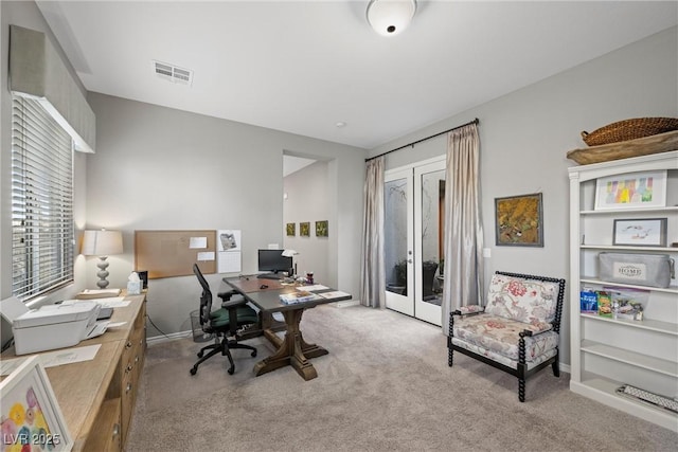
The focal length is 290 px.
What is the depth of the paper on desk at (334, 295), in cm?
281.8
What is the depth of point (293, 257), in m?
3.56
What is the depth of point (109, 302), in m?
2.40
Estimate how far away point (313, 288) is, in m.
3.13
